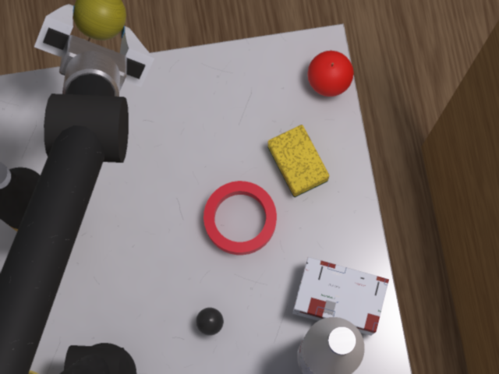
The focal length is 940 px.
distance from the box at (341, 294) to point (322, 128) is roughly 0.9 feet
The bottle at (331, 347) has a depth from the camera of 3.4 feet.
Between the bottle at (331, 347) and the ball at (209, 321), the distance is 1.0 feet.
